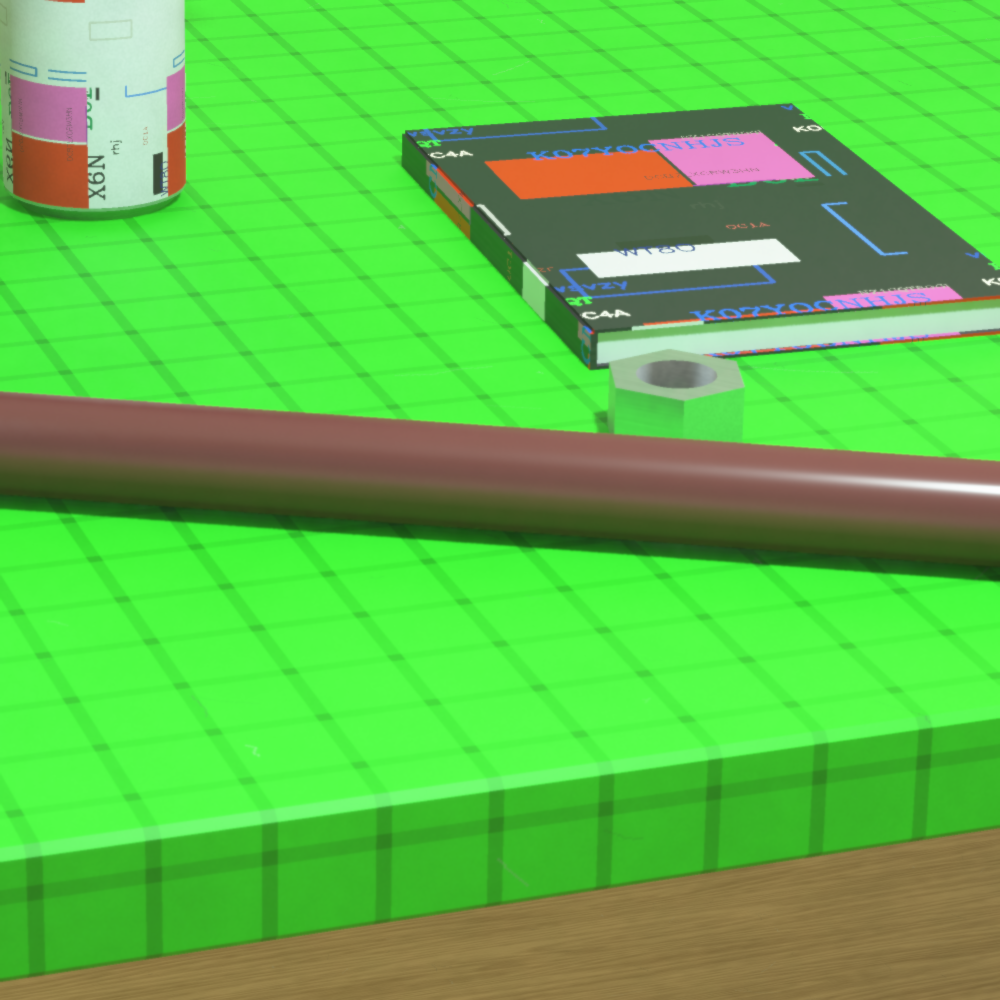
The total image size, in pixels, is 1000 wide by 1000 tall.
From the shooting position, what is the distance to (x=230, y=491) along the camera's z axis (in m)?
0.96

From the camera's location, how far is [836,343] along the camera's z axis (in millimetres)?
1086

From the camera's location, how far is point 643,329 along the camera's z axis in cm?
106.8

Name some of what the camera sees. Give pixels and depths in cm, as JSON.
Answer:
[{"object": "nut", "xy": [676, 396], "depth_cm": 100.1}]

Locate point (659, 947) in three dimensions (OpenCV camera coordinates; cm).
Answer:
(10.1, 28.3, 258.2)

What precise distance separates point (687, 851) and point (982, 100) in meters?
0.50

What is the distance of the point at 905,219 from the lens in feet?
3.78

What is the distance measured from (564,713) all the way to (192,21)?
55.4cm

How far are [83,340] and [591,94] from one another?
275mm

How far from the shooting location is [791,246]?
1.13 m

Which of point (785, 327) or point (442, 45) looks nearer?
point (785, 327)

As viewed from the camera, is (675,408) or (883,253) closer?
(675,408)

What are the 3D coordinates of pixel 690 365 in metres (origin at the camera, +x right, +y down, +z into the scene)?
(0.048, -0.034, 1.025)

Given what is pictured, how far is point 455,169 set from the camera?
118.8 centimetres

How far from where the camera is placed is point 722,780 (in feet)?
2.82

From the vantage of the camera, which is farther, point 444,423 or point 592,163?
point 592,163

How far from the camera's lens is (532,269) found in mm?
1109

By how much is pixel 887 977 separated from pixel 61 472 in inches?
65.19
